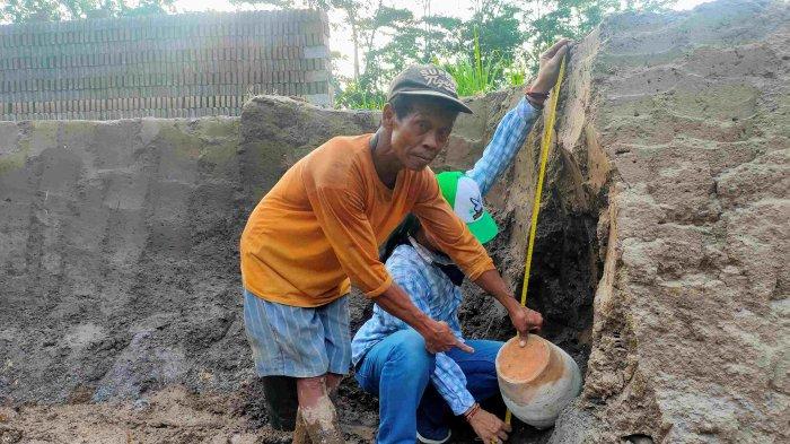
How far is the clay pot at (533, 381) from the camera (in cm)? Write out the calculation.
Edge pixels: (538, 335), (538, 428)
Real size ≈ 31.4 cm
Size in the image = 428 − 335 = 93 px
Focal length ≈ 670 px
Depth = focal length × real size ÷ size in the image = 670 × 31.4 ÷ 93 = 226.2 cm
